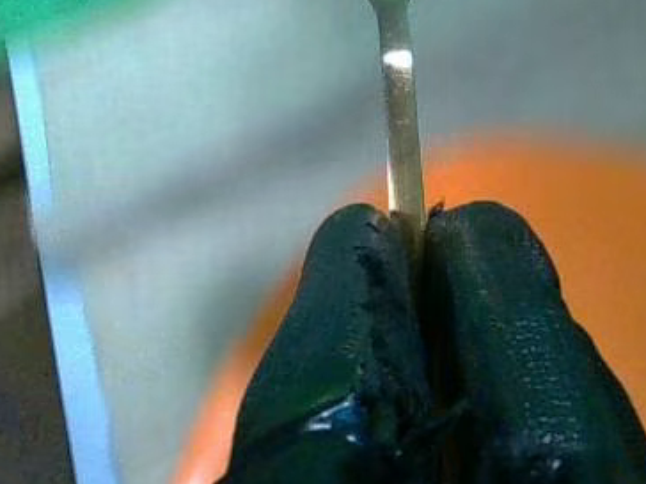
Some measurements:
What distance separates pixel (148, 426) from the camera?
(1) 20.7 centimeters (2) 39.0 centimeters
1
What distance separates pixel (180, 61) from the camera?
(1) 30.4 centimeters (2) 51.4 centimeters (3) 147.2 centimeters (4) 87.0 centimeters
1
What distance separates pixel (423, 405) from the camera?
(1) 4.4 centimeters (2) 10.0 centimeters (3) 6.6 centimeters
3
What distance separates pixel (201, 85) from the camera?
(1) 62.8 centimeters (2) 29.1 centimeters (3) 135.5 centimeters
2
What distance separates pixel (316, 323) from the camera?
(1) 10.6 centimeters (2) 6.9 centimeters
2
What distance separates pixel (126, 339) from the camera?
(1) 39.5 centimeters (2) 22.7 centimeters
2
